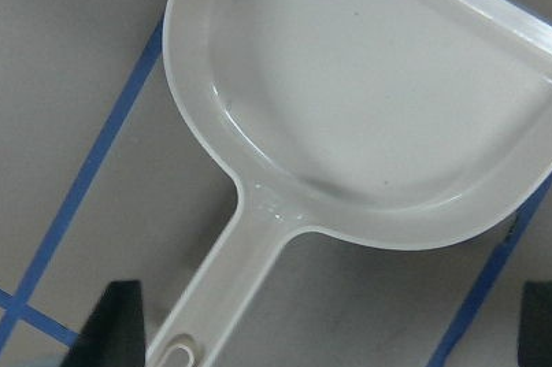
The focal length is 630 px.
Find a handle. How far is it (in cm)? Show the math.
Location: (203, 318)
Opposite edges: (178, 301), (229, 334)
Apparent span = √((229 - 178)² + (334 - 301)²) = 61 px
Physical span ≈ 3.4 cm
Distance from the camera = focal length × physical span / apparent span = 630 × 3.4 / 61 = 35.1 cm
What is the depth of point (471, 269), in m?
0.370
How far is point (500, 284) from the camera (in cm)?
36.9
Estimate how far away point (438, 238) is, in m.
0.351
